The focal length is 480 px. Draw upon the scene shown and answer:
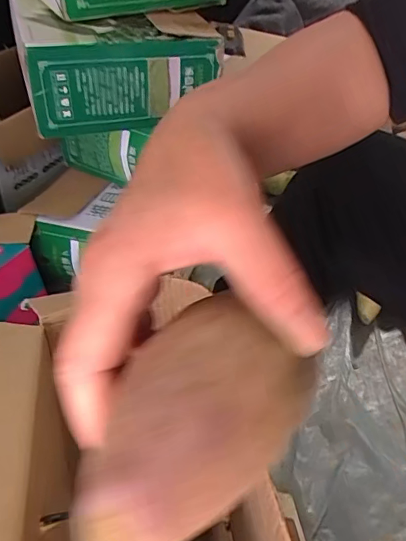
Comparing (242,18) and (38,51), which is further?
(242,18)

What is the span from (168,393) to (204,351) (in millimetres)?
20

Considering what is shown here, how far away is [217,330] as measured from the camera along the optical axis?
0.532 ft

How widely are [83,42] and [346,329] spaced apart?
585 millimetres

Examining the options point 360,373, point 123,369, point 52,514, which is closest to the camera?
point 123,369

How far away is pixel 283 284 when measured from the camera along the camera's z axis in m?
0.17

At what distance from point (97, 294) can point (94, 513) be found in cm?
7.4

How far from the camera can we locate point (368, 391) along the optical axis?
0.71 m

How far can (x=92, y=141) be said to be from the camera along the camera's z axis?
32.04 inches

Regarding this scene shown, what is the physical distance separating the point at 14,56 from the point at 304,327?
2.950 feet

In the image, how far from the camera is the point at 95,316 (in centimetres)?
17.3

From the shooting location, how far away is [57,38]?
24.79 inches

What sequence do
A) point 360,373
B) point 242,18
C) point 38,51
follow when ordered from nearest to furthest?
1. point 38,51
2. point 360,373
3. point 242,18

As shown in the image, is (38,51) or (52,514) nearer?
(52,514)

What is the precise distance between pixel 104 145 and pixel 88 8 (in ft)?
0.72

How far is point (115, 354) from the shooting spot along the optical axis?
17.4cm

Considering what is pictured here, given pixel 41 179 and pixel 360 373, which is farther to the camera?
pixel 41 179

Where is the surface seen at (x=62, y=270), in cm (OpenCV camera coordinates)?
(-22.9, -0.2, 82.6)

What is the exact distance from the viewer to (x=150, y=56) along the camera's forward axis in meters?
0.66

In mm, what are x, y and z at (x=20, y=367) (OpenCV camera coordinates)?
(-113, 60, 322)

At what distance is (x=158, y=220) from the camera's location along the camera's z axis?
18.0 centimetres

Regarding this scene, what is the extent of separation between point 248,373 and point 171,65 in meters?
0.62

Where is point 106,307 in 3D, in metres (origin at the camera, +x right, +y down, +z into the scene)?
(-0.033, 0.013, 0.174)
